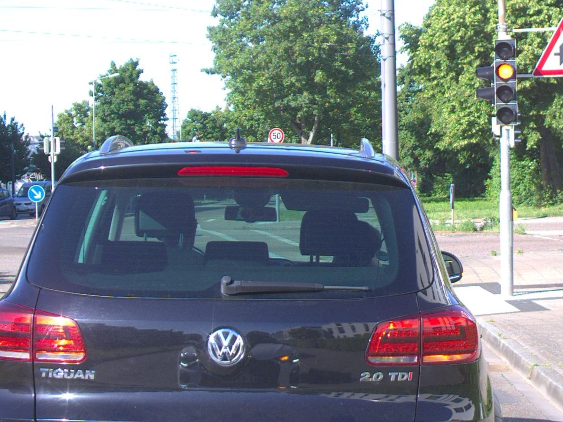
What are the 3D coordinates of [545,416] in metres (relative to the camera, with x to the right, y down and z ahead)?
(1.78, 1.37, 10.33)

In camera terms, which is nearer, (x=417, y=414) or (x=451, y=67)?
(x=417, y=414)

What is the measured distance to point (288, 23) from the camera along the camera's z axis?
6784 centimetres

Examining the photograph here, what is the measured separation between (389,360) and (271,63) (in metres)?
63.4

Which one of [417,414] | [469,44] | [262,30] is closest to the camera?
[417,414]

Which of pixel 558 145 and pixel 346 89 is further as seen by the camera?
pixel 346 89

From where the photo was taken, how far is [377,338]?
4765 millimetres

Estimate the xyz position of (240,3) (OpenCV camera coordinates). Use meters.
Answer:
(-1.85, -9.20, 68.45)

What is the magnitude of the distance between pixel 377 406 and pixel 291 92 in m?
63.0

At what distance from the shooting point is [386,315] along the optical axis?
487cm

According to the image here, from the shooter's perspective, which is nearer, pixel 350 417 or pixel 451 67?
pixel 350 417

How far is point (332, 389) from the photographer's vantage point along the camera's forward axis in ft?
15.3

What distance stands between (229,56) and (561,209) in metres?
23.6

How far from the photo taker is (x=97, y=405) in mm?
4740

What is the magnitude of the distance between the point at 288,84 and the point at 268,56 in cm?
296

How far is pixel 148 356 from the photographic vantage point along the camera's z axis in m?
4.66

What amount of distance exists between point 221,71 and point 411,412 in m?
65.7

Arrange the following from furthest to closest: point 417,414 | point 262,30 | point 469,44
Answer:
point 262,30 → point 469,44 → point 417,414

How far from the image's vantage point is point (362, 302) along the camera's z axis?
4.73 metres

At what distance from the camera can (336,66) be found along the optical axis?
229 feet

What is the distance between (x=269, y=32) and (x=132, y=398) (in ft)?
204

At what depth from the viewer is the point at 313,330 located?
15.2 ft

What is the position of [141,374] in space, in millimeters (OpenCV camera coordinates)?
(-428, 499, 4736)
